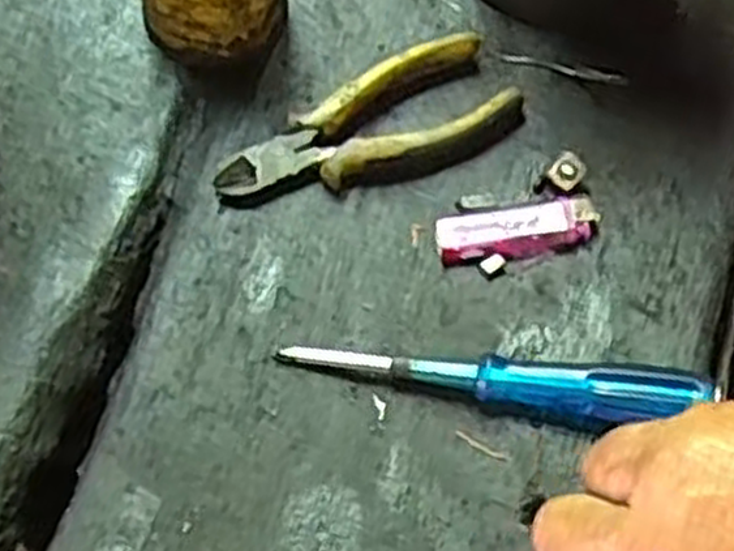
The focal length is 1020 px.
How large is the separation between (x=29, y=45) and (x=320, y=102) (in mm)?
156

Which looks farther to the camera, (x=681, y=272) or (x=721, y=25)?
(x=721, y=25)

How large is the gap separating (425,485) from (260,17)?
243 mm

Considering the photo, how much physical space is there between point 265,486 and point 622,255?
0.21 meters

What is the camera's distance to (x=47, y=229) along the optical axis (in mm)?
493

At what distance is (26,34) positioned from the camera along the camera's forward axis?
54.2 cm

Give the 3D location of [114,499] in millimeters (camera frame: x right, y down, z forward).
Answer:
(-110, 97, 445)

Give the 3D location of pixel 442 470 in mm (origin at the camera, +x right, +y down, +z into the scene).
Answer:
(34, 88, 459)

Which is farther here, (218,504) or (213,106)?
(213,106)

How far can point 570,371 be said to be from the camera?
0.46 metres

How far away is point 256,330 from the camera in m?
0.48

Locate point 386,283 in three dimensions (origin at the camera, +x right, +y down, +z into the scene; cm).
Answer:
(1.0, 0.4, 49.7)

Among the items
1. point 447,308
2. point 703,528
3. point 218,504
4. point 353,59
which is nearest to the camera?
point 703,528

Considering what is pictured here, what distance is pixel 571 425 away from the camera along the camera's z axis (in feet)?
1.53

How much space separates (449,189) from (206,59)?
143 mm

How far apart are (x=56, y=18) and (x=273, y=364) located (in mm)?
226

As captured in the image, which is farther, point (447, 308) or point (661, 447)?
point (447, 308)

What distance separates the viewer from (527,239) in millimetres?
503

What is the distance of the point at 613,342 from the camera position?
1.589 feet

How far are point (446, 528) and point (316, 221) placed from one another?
0.531 ft

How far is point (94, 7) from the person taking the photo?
0.55 metres

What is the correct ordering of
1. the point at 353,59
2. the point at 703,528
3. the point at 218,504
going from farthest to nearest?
the point at 353,59
the point at 218,504
the point at 703,528

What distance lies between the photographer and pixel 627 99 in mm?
535
